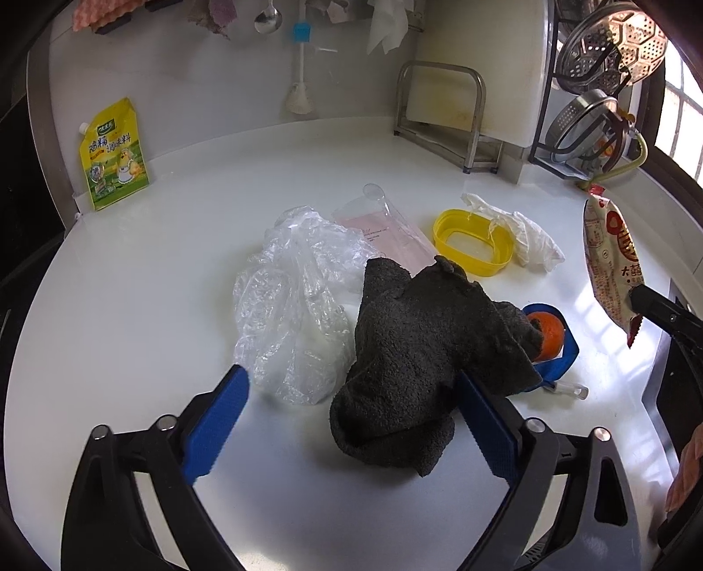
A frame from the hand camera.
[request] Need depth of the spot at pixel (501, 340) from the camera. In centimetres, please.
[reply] It's about 11.6 cm away.
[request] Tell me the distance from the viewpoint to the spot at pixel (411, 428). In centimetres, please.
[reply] Approximately 10.1 cm.
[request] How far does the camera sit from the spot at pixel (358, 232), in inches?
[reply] Around 6.9 in.
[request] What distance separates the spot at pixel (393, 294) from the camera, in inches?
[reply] Approximately 5.1 in.
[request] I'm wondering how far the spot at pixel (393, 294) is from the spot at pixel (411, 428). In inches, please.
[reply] Close to 2.5 in.
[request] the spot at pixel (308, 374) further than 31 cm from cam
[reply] Nope
